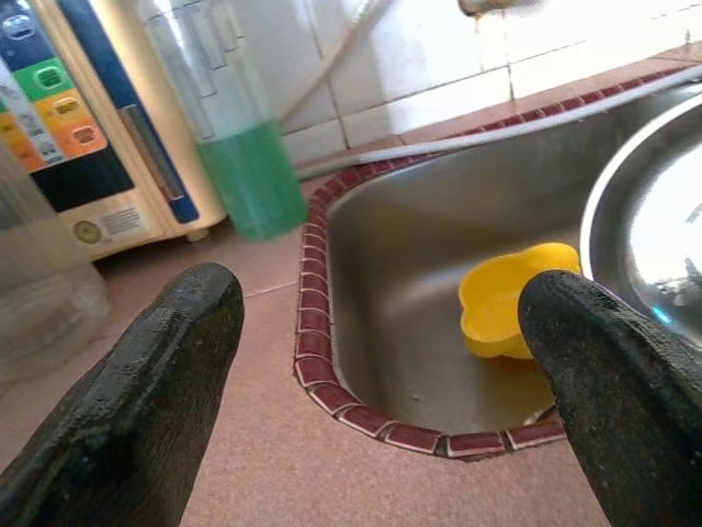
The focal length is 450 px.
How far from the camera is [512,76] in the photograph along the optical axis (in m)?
0.480

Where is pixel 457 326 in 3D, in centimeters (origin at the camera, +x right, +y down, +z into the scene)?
(9.8, 5.9, 42.0)

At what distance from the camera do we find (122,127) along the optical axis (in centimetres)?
29.7

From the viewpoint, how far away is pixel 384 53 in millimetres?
459

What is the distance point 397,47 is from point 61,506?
1.598 feet

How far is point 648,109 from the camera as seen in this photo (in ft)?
1.346

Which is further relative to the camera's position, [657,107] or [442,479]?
[657,107]

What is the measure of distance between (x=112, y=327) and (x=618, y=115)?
1.529 ft

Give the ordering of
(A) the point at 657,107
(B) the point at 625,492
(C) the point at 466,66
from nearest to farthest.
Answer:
(B) the point at 625,492, (A) the point at 657,107, (C) the point at 466,66

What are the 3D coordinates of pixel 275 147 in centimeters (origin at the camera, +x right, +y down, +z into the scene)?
(-5.8, -8.6, 32.1)

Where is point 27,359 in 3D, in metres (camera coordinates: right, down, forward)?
(-0.196, 0.057, 0.261)

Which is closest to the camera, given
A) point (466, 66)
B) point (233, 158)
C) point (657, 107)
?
point (233, 158)

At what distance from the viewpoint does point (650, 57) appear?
475 mm

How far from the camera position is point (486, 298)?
15.14 inches

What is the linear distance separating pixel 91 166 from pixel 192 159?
0.228ft

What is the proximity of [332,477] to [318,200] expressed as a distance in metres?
0.282

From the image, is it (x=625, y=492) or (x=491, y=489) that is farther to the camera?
(x=491, y=489)

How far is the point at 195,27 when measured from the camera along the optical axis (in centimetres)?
26.9

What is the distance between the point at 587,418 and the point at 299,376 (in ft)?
0.442

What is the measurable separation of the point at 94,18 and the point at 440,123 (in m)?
0.339

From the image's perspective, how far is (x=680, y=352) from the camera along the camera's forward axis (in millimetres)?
65

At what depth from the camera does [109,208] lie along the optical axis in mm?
323

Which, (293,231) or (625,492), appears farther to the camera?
(293,231)
